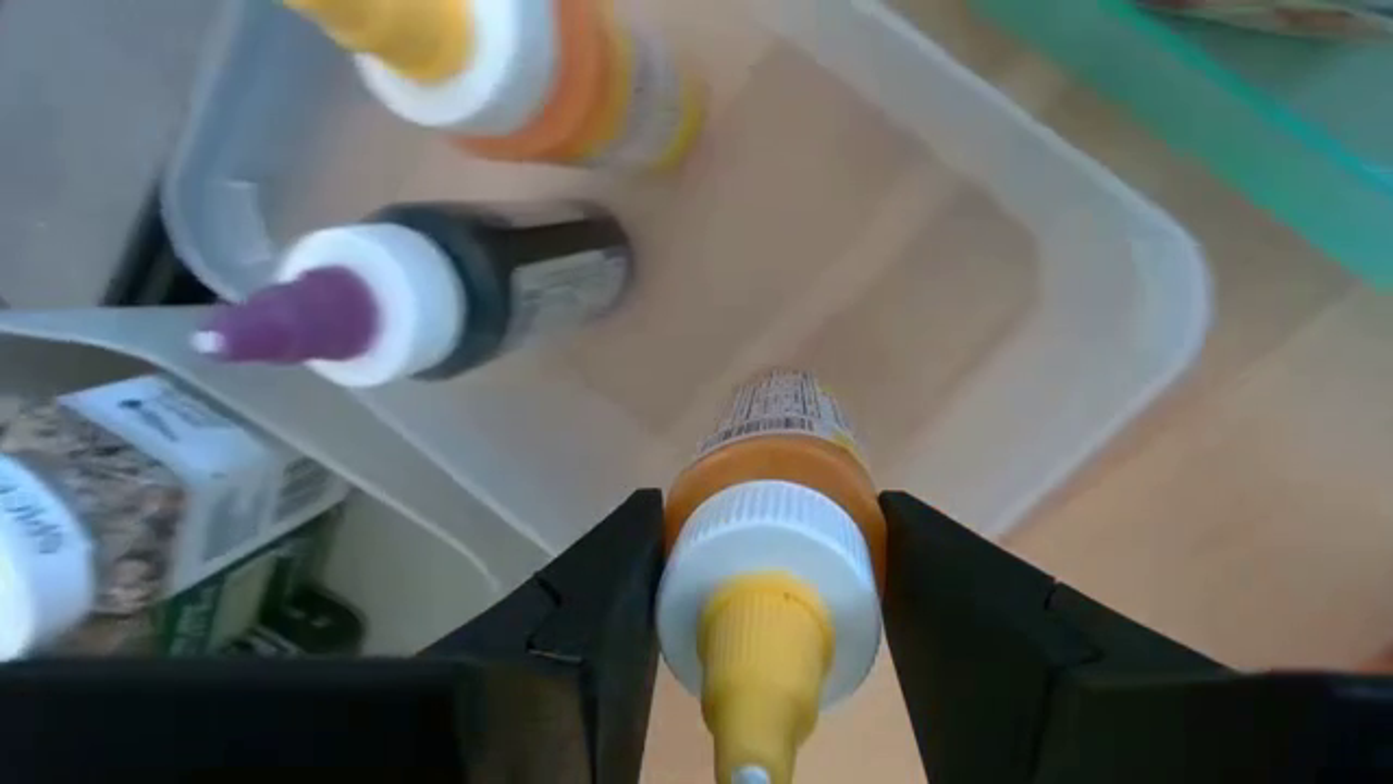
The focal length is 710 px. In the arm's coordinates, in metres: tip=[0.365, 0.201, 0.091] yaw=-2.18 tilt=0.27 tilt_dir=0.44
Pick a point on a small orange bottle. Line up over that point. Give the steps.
Small orange bottle: at (773, 471)
Going straight down, the gripper lands at: (768, 521)
Offset right in the image ≈ 0.001 m
Offset up in the image ≈ 0.012 m
Image right, in the arm's axes = (cos(yaw), sin(yaw)) = (cos(-2.18), sin(-2.18)) = (-0.572, -0.820)
Image up, in the arm's axes = (-sin(yaw), cos(yaw)) = (0.820, -0.572)
Move = offset right × image right + offset up × image up = 0.001 × (-0.572, -0.820) + 0.012 × (0.820, -0.572) = (0.009, -0.008) m
Goal = tip + move = (0.365, 0.201) + (0.009, -0.008) = (0.374, 0.193) m
Length of the move = √(0.009² + (-0.008)²) = 0.012 m
Lined up already (within 0.02 m)? 0.012 < 0.02, so yes
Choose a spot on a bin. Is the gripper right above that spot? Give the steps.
Bin: at (1156, 262)
Going straight down, the gripper lands at: (768, 521)
Offset right in the image ≈ 0.062 m
Offset up in the image ≈ 0.040 m
Image right, in the arm's axes = (cos(yaw), sin(yaw)) = (cos(-2.18), sin(-2.18)) = (-0.572, -0.820)
Image up, in the arm's axes = (-sin(yaw), cos(yaw)) = (0.820, -0.572)
Move = offset right × image right + offset up × image up = 0.062 × (-0.572, -0.820) + 0.040 × (0.820, -0.572) = (-0.003, -0.074) m
Goal = tip + move = (0.365, 0.201) + (-0.003, -0.074) = (0.362, 0.127) m
Length of the move = √((-0.003)² + (-0.074)²) = 0.074 m
Lined up (within 0.02 m)? 0.074 ≥ 0.02, so no
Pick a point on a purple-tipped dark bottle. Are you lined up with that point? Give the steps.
Purple-tipped dark bottle: at (436, 295)
Going straight down, the gripper lands at: (768, 521)
Offset right in the image ≈ -0.058 m
Offset up in the image ≈ 0.035 m
Image right, in the arm's axes = (cos(yaw), sin(yaw)) = (cos(-2.18), sin(-2.18)) = (-0.572, -0.820)
Image up, in the arm's axes = (-sin(yaw), cos(yaw)) = (0.820, -0.572)
Move = offset right × image right + offset up × image up = -0.058 × (-0.572, -0.820) + 0.035 × (0.820, -0.572) = (0.062, 0.028) m
Goal = tip + move = (0.365, 0.201) + (0.062, 0.028) = (0.427, 0.229) m
Length of the move = √(0.062² + 0.028²) = 0.068 m
Lined up (within 0.02 m)? 0.068 ≥ 0.02, so no
